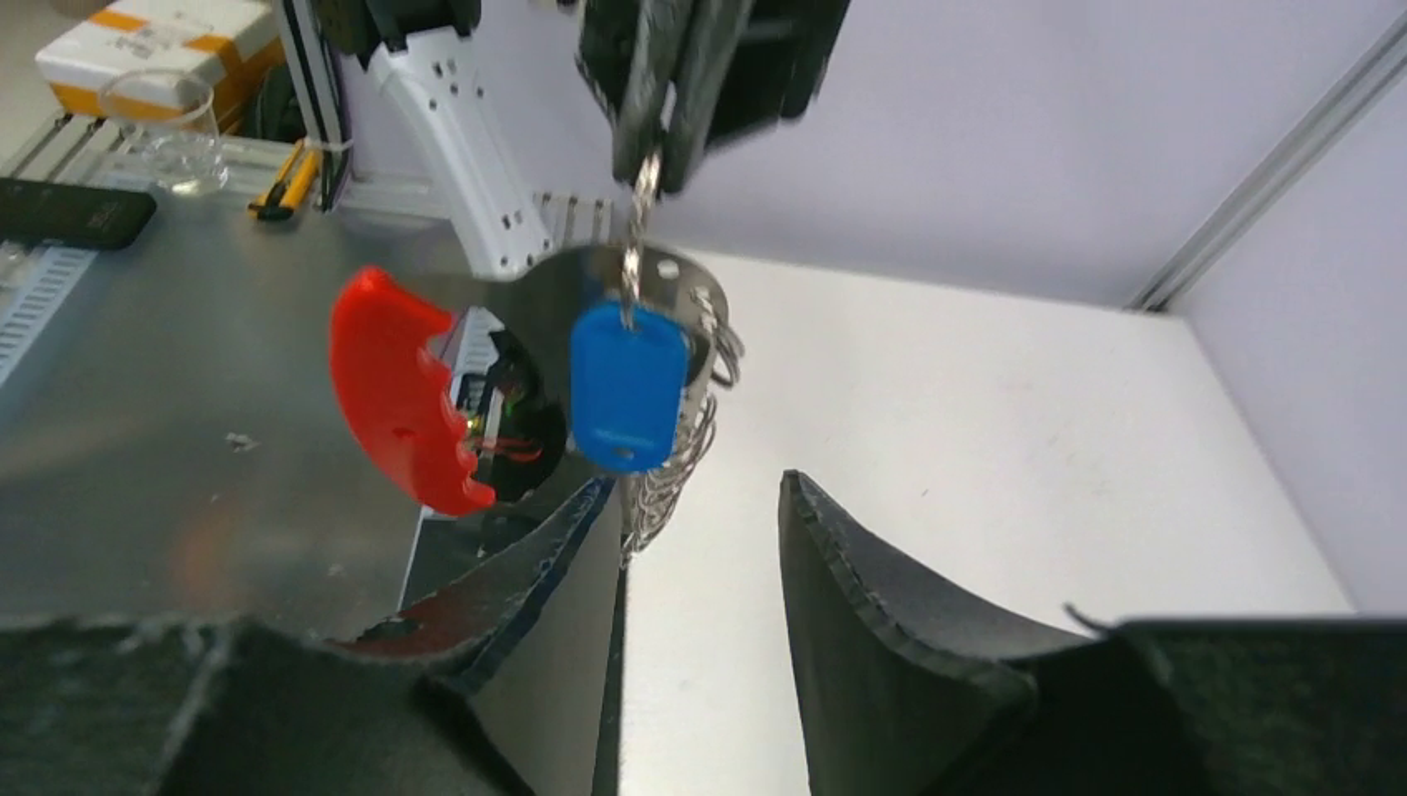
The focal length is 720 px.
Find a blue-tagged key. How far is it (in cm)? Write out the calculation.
Pixel: (628, 360)
Edge pixels: (571, 387), (682, 387)
Apparent span = 682 - 571 = 111 px
Actual span ~ 2.1 cm
Distance = focal length * actual span / apparent span = 720 * 2.1 / 111 = 13.6 cm
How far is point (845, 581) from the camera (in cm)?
8.9
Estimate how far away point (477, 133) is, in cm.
46.8
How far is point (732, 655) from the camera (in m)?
0.539
